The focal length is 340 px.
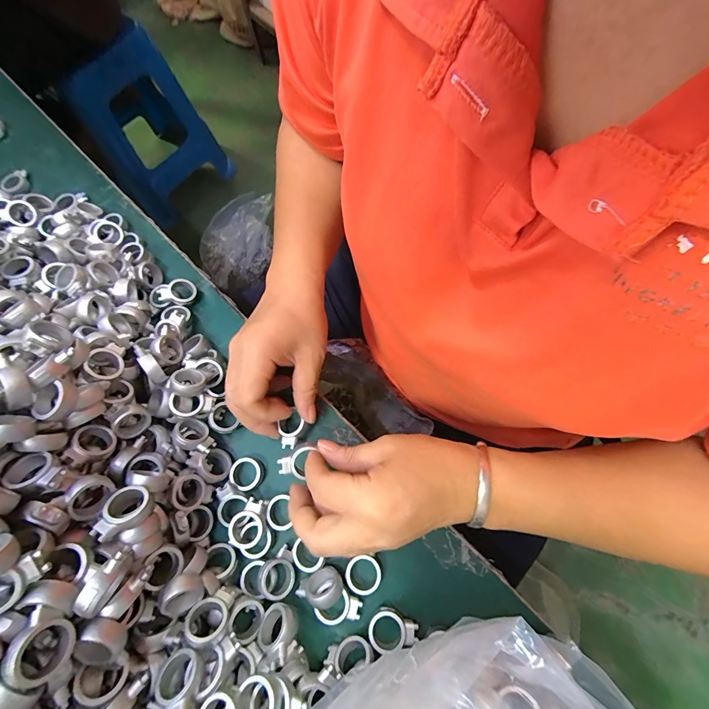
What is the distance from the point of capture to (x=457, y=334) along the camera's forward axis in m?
0.22

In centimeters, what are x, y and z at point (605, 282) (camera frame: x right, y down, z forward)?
(10.4, -3.0, 14.3)

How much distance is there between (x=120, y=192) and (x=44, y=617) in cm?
40.2

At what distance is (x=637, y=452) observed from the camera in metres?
0.22

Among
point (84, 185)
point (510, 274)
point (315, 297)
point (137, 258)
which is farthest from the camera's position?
point (84, 185)

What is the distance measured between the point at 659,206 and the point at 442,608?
0.28 metres

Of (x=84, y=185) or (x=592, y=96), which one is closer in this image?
(x=592, y=96)

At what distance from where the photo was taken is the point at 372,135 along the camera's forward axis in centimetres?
19.3

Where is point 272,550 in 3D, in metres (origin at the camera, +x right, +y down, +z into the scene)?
(-0.064, 0.153, 0.268)

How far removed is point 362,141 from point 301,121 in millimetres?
103

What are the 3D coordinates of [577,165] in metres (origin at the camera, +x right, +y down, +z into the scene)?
(0.077, -0.065, 0.118)

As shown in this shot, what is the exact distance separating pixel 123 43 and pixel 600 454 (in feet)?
3.87

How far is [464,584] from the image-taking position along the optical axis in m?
0.26

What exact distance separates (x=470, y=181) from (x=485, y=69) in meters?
0.05

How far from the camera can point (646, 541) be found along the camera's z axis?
0.20 m

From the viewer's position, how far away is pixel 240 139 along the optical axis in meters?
1.42

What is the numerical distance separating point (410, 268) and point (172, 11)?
1770mm

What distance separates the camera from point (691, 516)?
19.4cm

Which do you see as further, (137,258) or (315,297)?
(137,258)

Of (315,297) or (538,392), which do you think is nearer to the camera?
(538,392)

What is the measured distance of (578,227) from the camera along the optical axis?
120mm

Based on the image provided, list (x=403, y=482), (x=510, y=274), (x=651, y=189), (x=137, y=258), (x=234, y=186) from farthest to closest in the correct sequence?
1. (x=234, y=186)
2. (x=137, y=258)
3. (x=403, y=482)
4. (x=510, y=274)
5. (x=651, y=189)

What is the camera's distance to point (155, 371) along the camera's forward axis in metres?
0.28
